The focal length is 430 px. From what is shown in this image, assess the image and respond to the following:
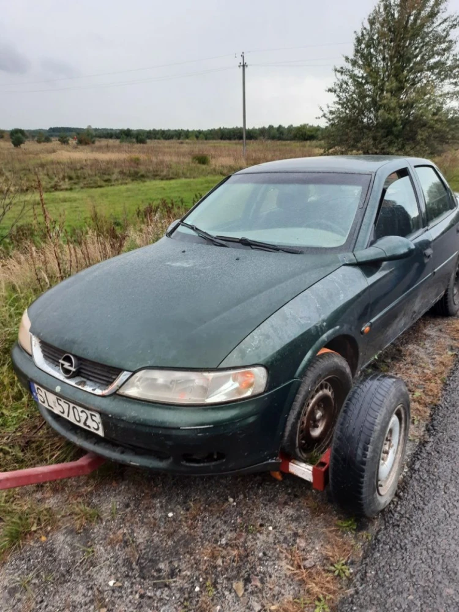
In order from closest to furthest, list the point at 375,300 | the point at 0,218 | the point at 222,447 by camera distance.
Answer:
the point at 222,447 < the point at 375,300 < the point at 0,218

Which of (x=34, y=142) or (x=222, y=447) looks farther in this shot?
(x=34, y=142)

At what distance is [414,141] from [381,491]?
16.6m

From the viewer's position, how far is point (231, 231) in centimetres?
300

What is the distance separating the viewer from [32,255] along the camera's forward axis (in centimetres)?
499

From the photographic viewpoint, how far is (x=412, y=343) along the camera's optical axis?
3.81 metres

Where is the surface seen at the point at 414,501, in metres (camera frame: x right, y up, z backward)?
(0.91, -0.97, -2.12)

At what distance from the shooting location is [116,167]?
997 inches

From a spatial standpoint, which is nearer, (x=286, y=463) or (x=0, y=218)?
(x=286, y=463)

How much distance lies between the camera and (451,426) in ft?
8.79

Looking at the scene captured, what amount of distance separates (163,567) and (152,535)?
0.18 meters

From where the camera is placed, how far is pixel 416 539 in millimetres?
1902

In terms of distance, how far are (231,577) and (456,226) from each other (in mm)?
3476

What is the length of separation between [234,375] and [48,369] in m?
0.96

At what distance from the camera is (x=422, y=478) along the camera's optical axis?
226cm

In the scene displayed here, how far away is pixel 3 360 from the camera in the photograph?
3.46 m

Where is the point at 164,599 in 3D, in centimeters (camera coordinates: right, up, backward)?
(-25, -114, -167)

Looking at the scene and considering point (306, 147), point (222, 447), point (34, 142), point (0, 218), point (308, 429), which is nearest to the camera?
point (222, 447)

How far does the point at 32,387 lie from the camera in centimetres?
218

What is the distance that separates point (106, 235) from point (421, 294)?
3.90m

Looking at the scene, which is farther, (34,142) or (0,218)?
(34,142)

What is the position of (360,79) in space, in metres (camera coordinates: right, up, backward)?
(4.91, 8.52, -16.11)

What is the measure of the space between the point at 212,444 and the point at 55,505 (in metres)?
1.01
